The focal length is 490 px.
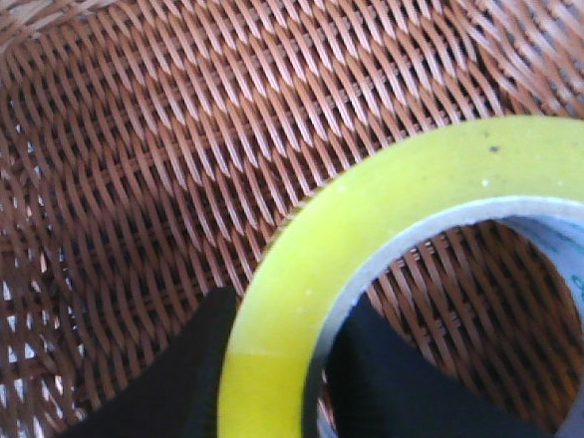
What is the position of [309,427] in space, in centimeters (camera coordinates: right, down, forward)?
(0.3, 3.5, 8.5)

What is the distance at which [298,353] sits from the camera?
0.277 ft

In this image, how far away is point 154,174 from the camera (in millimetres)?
188

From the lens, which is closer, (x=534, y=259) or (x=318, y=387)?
(x=318, y=387)

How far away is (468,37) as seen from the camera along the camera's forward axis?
0.594ft

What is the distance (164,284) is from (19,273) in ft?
0.16

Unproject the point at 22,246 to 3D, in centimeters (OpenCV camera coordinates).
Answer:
(-9.6, 1.0, 17.7)

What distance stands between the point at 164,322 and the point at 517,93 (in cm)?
14.7

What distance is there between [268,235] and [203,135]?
4.8cm

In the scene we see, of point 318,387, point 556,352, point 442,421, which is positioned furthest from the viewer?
point 556,352

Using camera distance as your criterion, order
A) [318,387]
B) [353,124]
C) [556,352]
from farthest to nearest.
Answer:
[353,124] > [556,352] > [318,387]

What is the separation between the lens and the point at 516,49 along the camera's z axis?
0.545 ft

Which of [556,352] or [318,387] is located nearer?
[318,387]

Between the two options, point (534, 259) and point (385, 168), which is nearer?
point (385, 168)

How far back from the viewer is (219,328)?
9.0cm

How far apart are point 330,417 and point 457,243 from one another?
0.253ft

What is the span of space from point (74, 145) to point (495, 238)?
0.16m

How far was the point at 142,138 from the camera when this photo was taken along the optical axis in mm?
190

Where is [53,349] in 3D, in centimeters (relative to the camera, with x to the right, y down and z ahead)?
(-8.0, 4.4, 16.8)

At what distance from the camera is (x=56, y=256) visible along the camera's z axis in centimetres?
18.2

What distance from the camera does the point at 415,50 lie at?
18.7cm

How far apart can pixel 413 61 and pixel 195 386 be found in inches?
6.09

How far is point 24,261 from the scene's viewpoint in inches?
6.87
